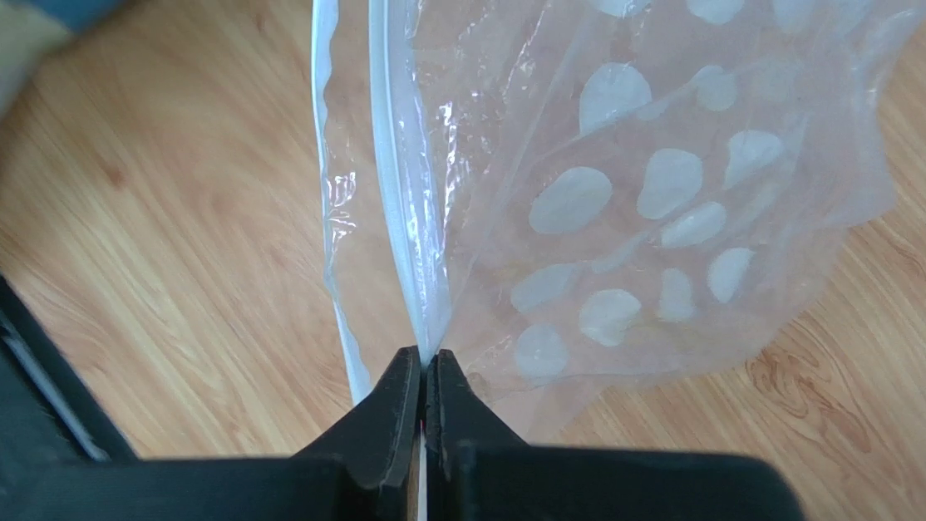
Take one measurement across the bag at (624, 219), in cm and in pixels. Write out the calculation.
Actual size ≈ 30.6 cm
Opposite edges: (323, 219), (869, 219)
Size in the image = 869 - 323 = 546 px
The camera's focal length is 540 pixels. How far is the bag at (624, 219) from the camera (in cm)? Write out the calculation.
Distance from the camera = focal length · actual size / size in the image = 540 · 30.6 / 546 = 30.3 cm
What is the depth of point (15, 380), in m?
0.39
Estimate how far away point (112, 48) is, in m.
0.35
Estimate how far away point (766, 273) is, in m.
0.29
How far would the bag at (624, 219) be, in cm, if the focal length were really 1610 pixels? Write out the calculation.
Distance from the camera = focal length · actual size / size in the image = 1610 · 30.6 / 546 = 90.2 cm
